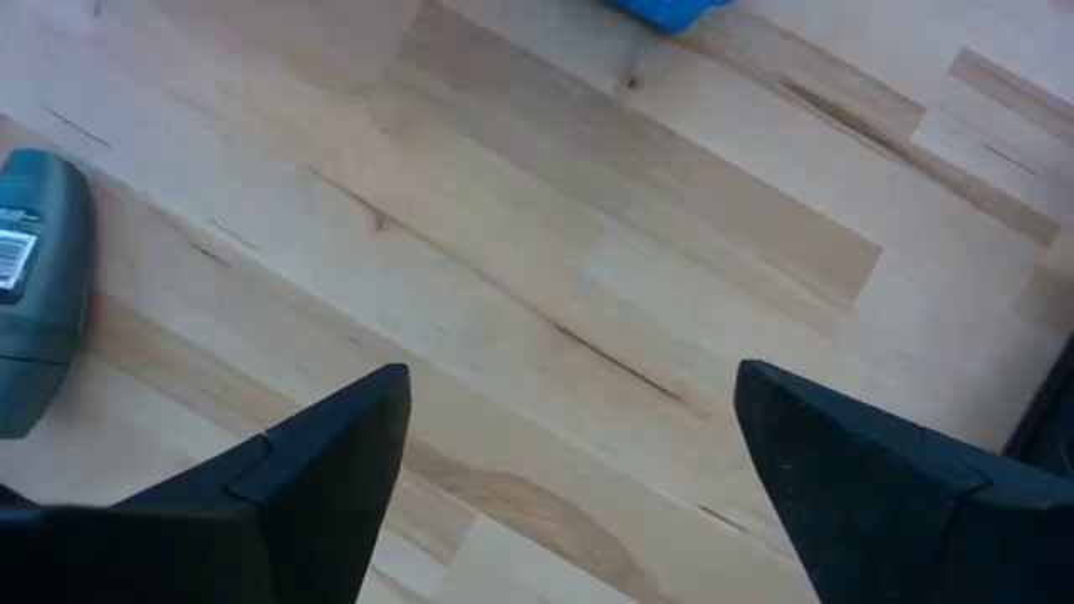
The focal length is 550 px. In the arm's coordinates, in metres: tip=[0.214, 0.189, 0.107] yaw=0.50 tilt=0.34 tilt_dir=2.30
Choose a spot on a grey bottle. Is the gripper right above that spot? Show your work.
Grey bottle: at (34, 286)
Going straight down, the gripper lands at: (584, 338)
Gap right in the picture ≈ -0.209 m
Gap up in the picture ≈ 0.022 m
Picture right, in the arm's axes = (cos(yaw), sin(yaw)) = (cos(0.50), sin(0.50)) = (0.878, 0.479)
Picture up, in the arm's axes = (-sin(yaw), cos(yaw)) = (-0.479, 0.878)
Move = gap right · picture right + gap up · picture up = -0.209 · (0.878, 0.479) + 0.022 · (-0.479, 0.878) = (-0.194, -0.081) m
Target = tip + move = (0.214, 0.189) + (-0.194, -0.081) = (0.020, 0.108) m
Distance to move = √((-0.194)² + (-0.081)²) = 0.210 m
Lined up (within 0.02 m)? 0.210 ≥ 0.02, so no
